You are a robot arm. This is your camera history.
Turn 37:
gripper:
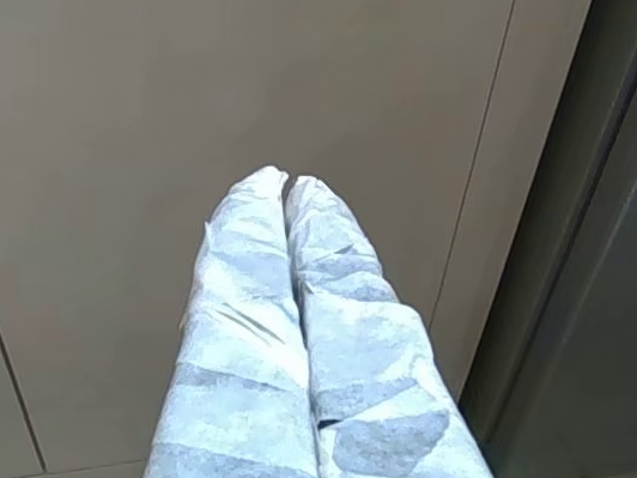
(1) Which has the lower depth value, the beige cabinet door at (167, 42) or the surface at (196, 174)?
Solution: the beige cabinet door at (167, 42)
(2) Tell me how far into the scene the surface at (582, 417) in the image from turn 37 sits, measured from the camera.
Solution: 96.3 centimetres from the camera.
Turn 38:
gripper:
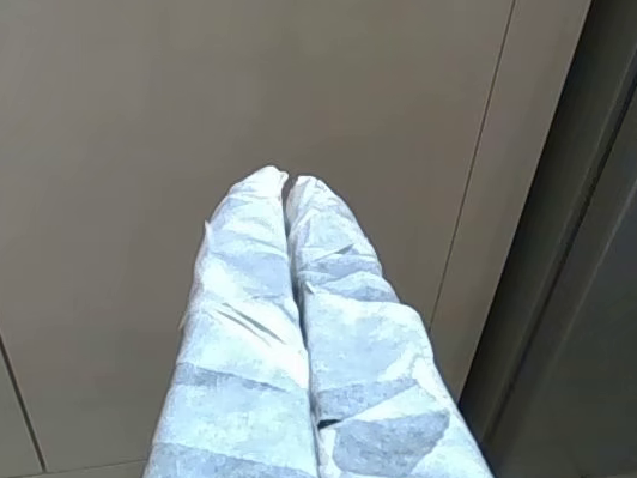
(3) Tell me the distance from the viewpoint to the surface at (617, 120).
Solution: Maybe 70.4 centimetres.
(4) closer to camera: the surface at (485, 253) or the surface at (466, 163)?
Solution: The closer one is the surface at (466, 163).
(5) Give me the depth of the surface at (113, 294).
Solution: 71.6 centimetres.
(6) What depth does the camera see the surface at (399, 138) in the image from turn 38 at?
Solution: It's 67.2 centimetres away.
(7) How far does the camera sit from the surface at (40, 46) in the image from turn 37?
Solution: The surface at (40, 46) in the image from turn 37 sits about 52.0 centimetres away.
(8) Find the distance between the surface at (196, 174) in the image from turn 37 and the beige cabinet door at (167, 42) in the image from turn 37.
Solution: 12.8 centimetres
